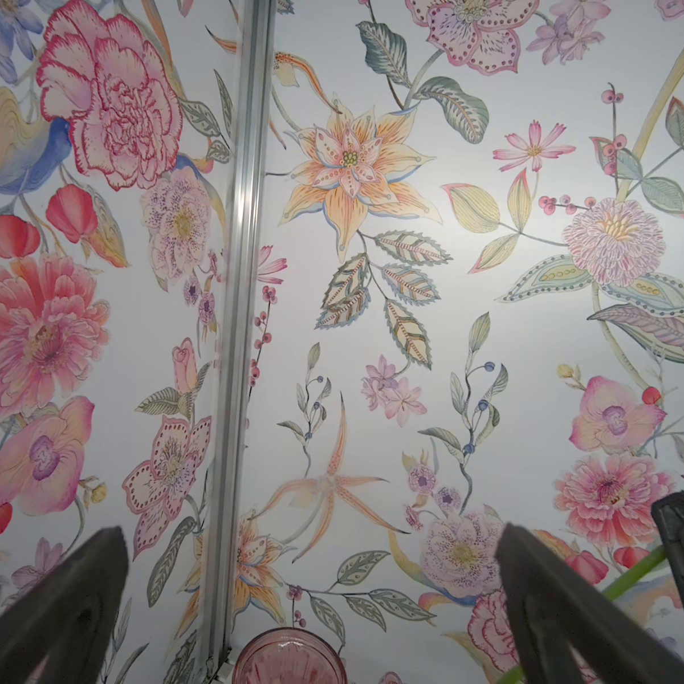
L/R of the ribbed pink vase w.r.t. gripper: left
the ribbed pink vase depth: 36 cm
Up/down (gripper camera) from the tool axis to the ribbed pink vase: down
